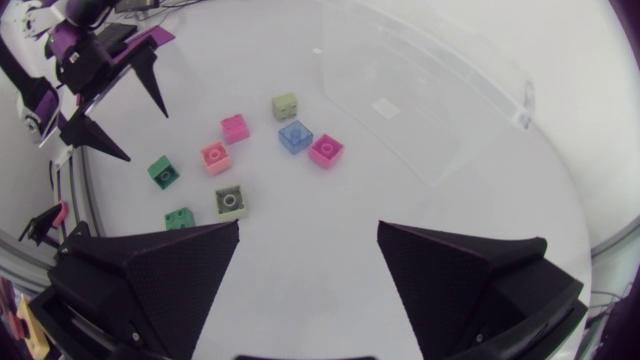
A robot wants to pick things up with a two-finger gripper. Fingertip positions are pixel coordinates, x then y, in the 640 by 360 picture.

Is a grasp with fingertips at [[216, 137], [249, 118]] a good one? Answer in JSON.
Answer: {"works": true}

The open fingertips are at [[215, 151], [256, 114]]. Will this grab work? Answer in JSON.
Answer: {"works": false, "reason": "blocked"}

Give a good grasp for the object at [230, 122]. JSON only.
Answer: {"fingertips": [[224, 115], [245, 151]]}

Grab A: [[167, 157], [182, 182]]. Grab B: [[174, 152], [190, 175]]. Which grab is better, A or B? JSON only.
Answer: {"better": "A", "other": "slips"}

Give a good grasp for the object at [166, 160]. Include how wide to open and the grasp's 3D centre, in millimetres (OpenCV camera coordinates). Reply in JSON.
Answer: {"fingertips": [[145, 189], [186, 159]], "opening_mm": 72, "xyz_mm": [-191, 8, 255]}

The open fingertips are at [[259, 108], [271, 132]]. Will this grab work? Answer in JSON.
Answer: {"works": false, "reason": "misses"}

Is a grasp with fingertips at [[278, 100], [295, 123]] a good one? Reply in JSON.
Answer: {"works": true}

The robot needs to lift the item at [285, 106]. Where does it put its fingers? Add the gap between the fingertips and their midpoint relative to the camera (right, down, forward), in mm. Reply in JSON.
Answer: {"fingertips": [[264, 117], [302, 104]], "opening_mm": 61, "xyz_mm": [-39, -84, 323]}

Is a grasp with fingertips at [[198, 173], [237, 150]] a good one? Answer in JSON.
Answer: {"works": true}

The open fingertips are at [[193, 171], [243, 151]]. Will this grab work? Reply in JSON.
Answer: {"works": true}

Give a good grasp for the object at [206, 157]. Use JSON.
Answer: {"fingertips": [[199, 170], [236, 151]]}

